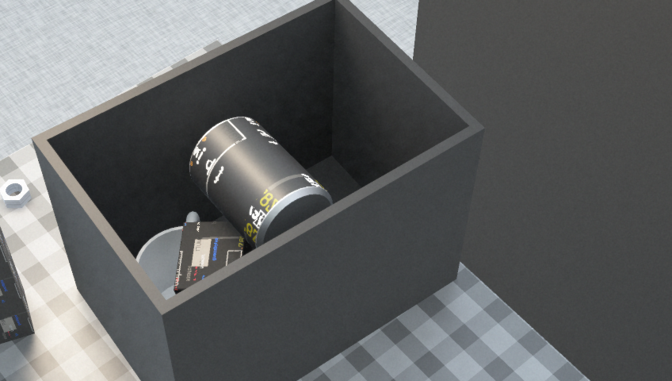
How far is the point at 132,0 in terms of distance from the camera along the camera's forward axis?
89.33 inches

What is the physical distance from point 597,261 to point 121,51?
108.8 centimetres

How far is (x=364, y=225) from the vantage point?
88.0 centimetres

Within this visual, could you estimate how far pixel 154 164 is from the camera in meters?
0.985

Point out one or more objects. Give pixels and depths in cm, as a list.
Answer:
- can (254, 180): 87.5 cm

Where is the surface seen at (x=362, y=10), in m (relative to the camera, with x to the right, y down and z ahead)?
(0.054, -0.364, 2.263)

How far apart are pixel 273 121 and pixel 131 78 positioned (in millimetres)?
1143

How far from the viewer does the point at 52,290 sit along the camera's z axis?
1053 mm

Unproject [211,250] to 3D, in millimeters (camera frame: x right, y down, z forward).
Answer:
(-103, 50, 925)

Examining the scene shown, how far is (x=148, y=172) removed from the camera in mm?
987

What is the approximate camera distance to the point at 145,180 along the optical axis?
992 mm

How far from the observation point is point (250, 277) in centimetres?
82.4

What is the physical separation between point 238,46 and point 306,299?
223 mm

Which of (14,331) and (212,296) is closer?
(212,296)

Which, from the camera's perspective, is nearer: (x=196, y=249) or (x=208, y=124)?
(x=196, y=249)

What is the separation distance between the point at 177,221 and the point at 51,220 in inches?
5.35

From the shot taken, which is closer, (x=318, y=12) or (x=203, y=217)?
(x=318, y=12)

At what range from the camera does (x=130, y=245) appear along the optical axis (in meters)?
1.044
